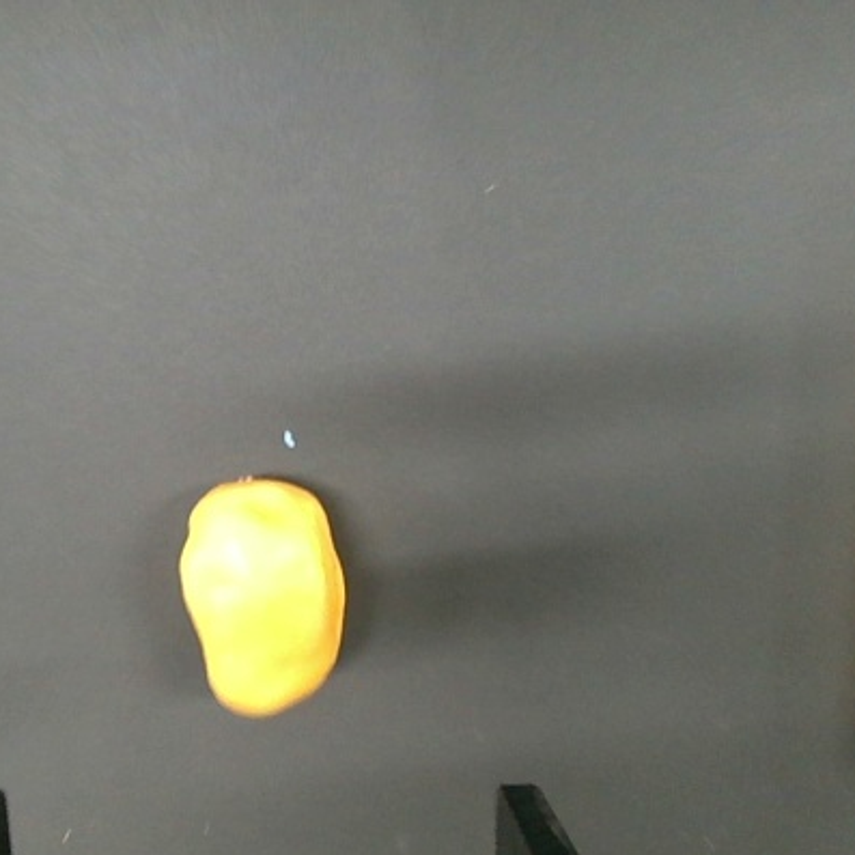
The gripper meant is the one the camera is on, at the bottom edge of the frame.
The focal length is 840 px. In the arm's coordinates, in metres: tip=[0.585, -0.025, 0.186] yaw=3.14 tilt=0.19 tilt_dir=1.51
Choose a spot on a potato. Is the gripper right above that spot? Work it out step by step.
Potato: at (259, 599)
Where the gripper would land: (283, 589)
Offset right in the image ≈ -0.009 m
Offset up in the image ≈ -0.004 m
Image right, in the arm's axes = (cos(yaw), sin(yaw)) = (cos(3.14), sin(3.14)) = (-1.000, 0.002)
Image up, in the arm's axes = (-sin(yaw), cos(yaw)) = (-0.002, -1.000)
Move = offset right × image right + offset up × image up = -0.009 × (-1.000, 0.002) + (-0.004) × (-0.002, -1.000) = (0.009, 0.004) m
New position = tip + move = (0.585, -0.025) + (0.009, 0.004) = (0.594, -0.021) m
Length of the move = √(0.009² + 0.004²) = 0.010 m
Lined up (within 0.02 m)? 0.010 < 0.02, so yes
